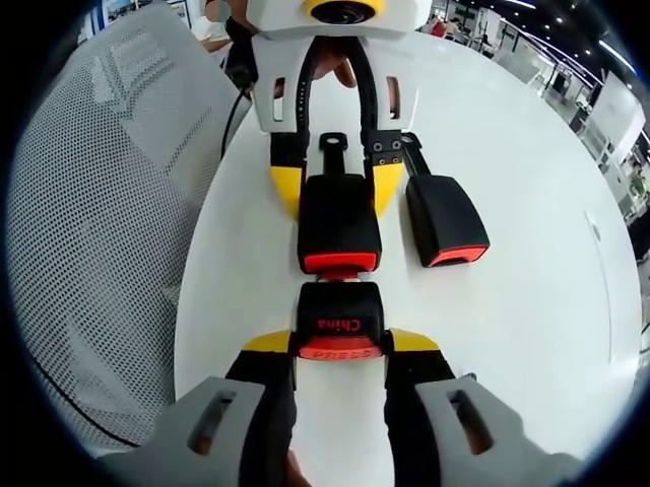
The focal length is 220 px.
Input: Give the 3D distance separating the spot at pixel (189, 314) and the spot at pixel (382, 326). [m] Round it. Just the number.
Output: 0.14
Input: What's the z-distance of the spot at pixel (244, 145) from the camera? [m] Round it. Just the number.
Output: 0.21
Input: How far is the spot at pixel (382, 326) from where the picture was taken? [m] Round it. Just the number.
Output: 0.11
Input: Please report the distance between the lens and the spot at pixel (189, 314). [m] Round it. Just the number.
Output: 0.13
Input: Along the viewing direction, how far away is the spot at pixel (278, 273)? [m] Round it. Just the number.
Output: 0.15
